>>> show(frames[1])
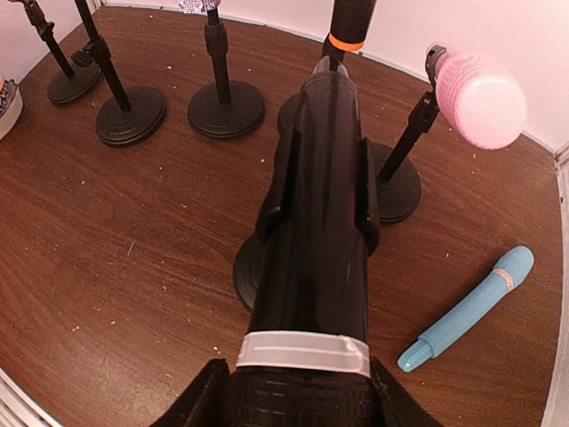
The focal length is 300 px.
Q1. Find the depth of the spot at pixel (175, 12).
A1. 20 inches

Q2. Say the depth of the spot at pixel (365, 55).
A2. 20 inches

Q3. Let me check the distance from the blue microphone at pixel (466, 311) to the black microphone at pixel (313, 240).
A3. 12 inches

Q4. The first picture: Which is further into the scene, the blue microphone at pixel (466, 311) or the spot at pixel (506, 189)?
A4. the spot at pixel (506, 189)

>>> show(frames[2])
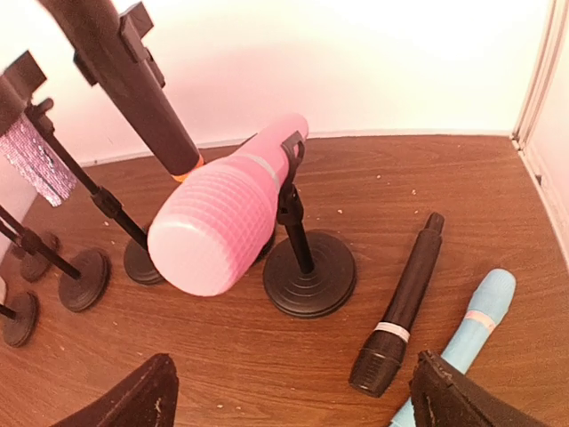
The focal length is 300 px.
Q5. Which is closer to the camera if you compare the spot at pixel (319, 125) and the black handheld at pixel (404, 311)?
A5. the black handheld at pixel (404, 311)

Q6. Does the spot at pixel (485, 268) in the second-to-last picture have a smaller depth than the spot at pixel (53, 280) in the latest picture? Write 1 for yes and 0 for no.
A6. 1

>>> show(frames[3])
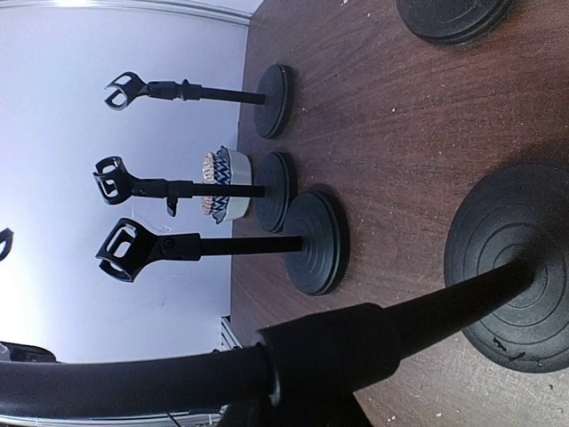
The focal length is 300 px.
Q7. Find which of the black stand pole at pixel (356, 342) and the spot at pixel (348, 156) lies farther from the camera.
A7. the spot at pixel (348, 156)

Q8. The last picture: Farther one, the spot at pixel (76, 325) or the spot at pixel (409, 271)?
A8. the spot at pixel (76, 325)

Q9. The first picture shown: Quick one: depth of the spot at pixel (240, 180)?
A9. 14 inches

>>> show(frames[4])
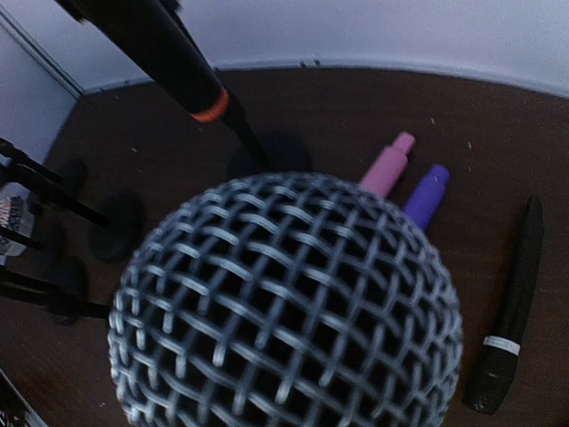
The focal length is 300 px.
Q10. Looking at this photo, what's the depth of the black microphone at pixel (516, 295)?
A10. 9 inches

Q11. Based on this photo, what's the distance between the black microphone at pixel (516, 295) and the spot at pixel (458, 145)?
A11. 8 inches

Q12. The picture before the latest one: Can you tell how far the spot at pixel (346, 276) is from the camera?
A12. 11 inches

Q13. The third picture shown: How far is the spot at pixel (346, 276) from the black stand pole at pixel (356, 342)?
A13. 9 inches

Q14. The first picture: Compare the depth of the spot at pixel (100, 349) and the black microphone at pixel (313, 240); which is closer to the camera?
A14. the black microphone at pixel (313, 240)

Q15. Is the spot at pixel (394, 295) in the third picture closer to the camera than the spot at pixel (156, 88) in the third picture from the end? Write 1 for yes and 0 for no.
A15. 0

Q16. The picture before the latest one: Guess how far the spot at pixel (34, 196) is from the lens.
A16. 18 inches

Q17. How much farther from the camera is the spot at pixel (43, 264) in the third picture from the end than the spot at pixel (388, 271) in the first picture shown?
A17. 4 inches

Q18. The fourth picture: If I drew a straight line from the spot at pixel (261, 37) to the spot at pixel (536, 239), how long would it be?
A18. 19 inches

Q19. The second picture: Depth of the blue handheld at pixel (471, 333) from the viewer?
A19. 10 inches

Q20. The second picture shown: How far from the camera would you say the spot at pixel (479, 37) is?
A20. 14 inches

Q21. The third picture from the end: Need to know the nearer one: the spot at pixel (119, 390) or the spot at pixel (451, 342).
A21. the spot at pixel (119, 390)

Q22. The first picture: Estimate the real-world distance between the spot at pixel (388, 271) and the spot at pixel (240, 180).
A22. 8 inches

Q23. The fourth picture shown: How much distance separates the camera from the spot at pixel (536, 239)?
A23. 9 inches

